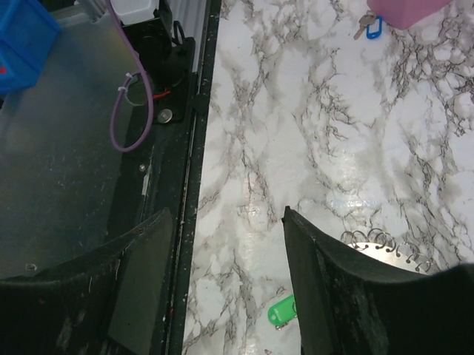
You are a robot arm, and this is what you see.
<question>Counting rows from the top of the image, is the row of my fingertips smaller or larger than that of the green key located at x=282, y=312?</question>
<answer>smaller</answer>
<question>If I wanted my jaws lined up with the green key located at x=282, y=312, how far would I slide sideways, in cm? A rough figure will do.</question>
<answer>right by 6</answer>
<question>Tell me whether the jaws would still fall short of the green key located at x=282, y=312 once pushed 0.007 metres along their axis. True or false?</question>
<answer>true</answer>
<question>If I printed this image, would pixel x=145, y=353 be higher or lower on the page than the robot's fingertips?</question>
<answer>lower</answer>
